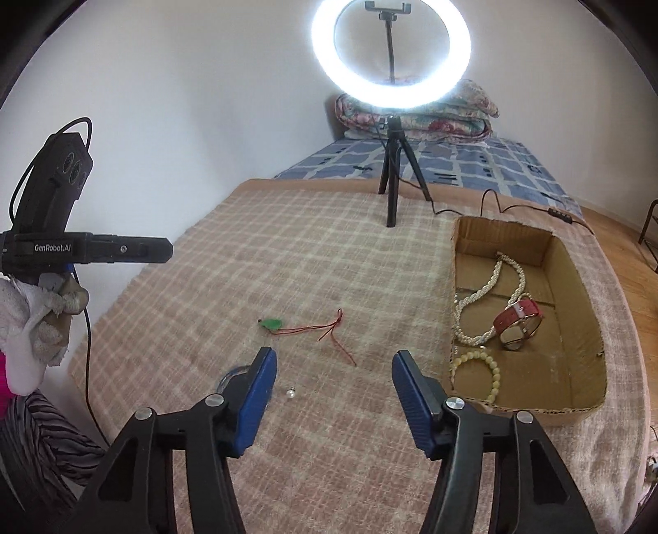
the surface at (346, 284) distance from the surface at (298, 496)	26.4cm
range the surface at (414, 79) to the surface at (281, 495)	55.8cm
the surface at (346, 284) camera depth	34.3cm
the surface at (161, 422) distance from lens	6.1cm
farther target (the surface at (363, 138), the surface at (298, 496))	The surface at (363, 138)
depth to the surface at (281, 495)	16.4cm
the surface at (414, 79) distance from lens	28.8cm
